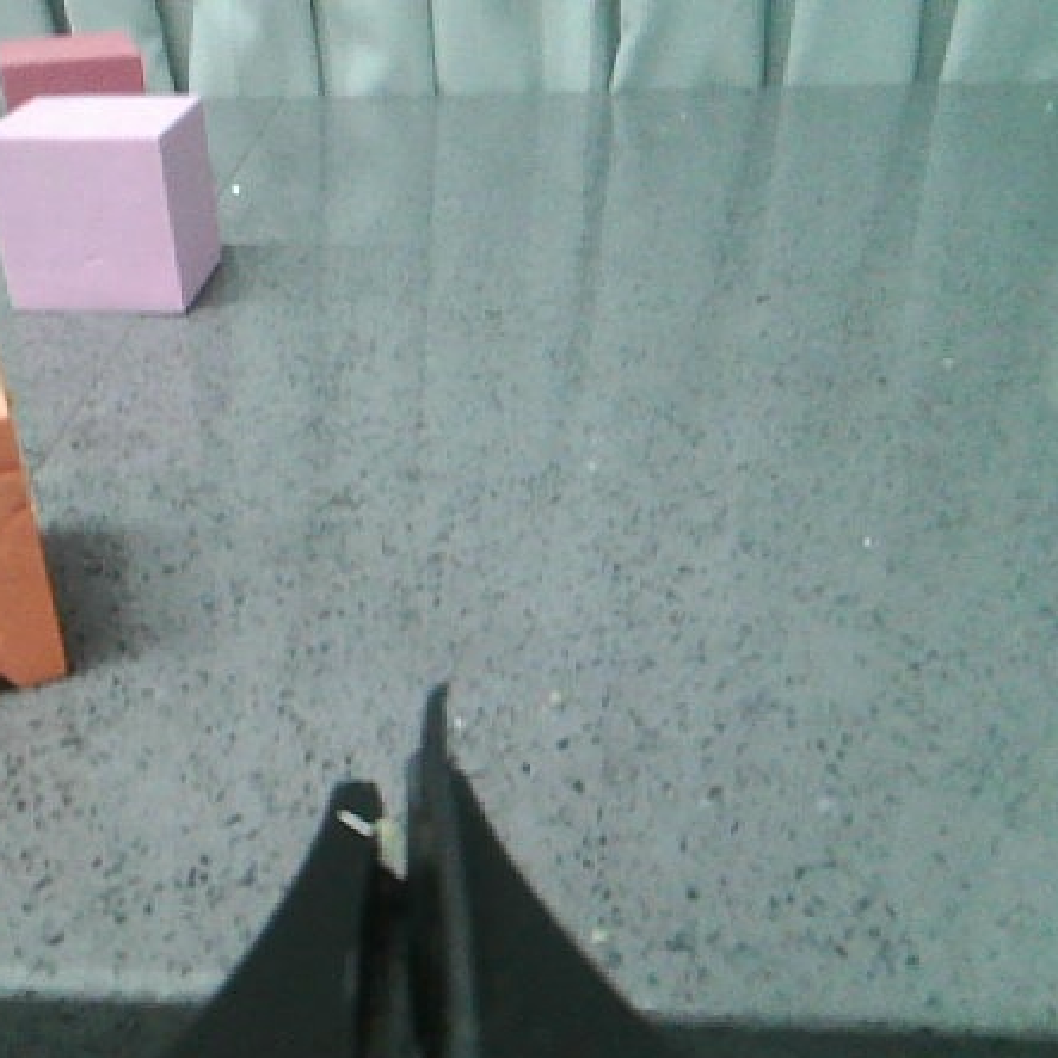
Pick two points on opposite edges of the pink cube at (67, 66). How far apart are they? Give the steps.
Physical span: about 6.0 cm
Edge pixels: (0, 75), (140, 57)
Span in pixels = sqrt((140 - 0)^2 + (75 - 57)^2) = 141 px
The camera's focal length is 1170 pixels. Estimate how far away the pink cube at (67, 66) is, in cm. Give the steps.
Depth = focal length * physical span / span in pixels = 1170 * 6.0 / 141 = 49.8 cm
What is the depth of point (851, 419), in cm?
33.1
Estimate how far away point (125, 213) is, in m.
0.40
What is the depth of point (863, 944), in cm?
18.1
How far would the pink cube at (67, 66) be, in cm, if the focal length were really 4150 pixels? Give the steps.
Depth = focal length * physical span / span in pixels = 4150 * 6.0 / 141 = 176.6 cm
